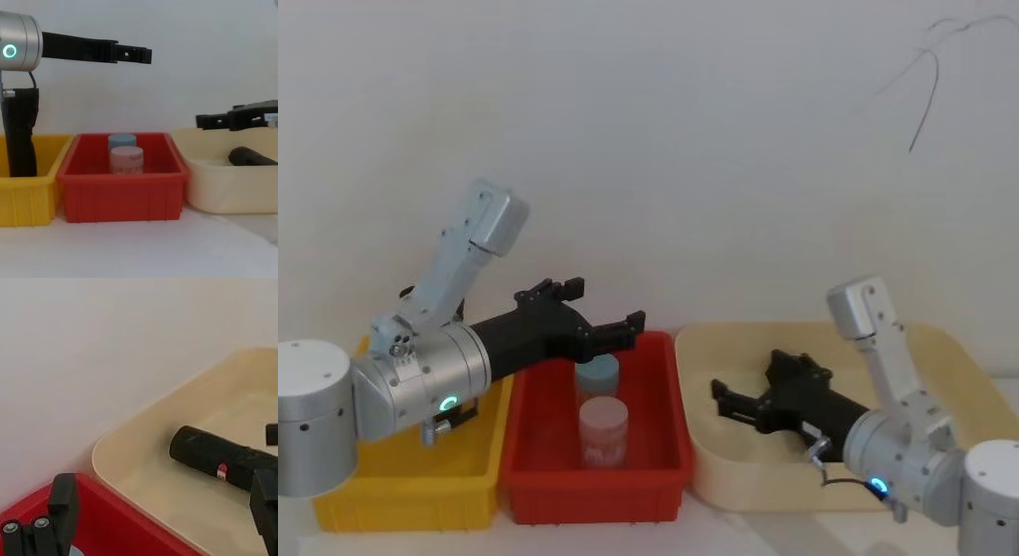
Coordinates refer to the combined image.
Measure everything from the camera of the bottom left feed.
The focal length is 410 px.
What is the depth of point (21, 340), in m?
0.32
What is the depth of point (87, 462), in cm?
44.8
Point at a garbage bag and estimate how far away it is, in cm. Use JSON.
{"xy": [238, 467], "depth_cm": 49.2}
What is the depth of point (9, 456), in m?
0.35
